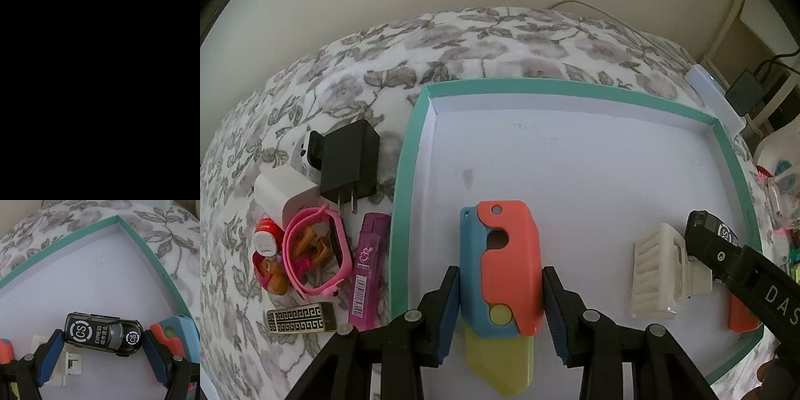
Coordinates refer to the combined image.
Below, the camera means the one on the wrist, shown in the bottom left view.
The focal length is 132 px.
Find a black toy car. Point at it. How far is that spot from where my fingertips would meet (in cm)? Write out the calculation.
Where the fingertips would meet: pixel (102, 332), depth: about 12.9 cm
Black toy car: pixel (103, 336), depth: about 10.1 cm
Ahead = object depth - fingertip depth = 10.1 - 12.9 = -2.8 cm
Right of the fingertips: about 0.0 cm
Down from the fingertips: about -0.5 cm
Straight-line distance = sqrt(ahead^2 + right^2 + down^2) = sqrt((-2.8)^2 + 0.0^2 + (-0.5)^2) = 2.8 cm
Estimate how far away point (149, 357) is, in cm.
9.1
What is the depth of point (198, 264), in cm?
13.7
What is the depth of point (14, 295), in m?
0.188
